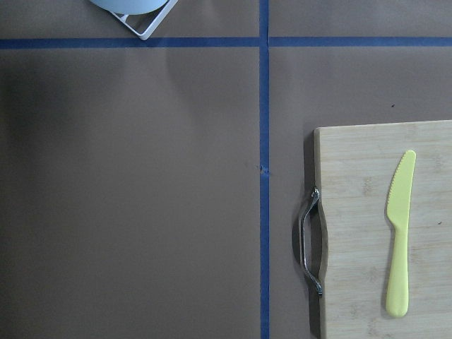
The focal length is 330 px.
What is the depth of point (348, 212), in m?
0.341
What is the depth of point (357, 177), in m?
0.338
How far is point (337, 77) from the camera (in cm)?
34.5
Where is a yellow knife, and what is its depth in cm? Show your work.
Location: (399, 197)
Edges: (394, 316), (402, 158)
Span in the image = sqrt((402 - 394)**2 + (316 - 158)**2) = 158 px
Real span ~ 16.7 cm
Distance = focal length * real span / span in the image = 330 * 16.7 / 158 = 34.9 cm
